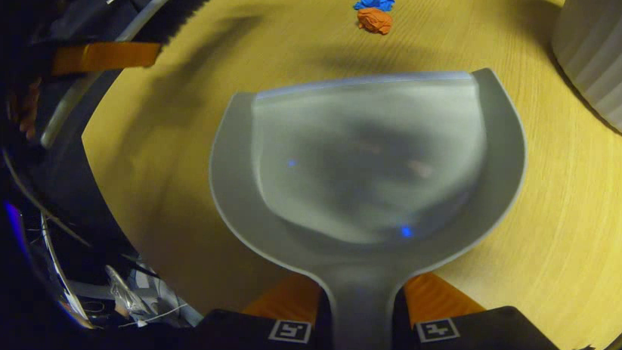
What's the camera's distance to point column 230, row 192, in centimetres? Approx. 15.8 centimetres.
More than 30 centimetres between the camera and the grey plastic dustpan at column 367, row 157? No.
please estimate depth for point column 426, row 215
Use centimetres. Approx. 14.3 centimetres.
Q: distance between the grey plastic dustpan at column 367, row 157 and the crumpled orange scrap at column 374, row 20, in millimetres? Approx. 157 millimetres.
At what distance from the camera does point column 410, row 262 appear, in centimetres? Approx. 11.7 centimetres.
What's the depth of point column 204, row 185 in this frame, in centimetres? Approx. 21.2 centimetres.
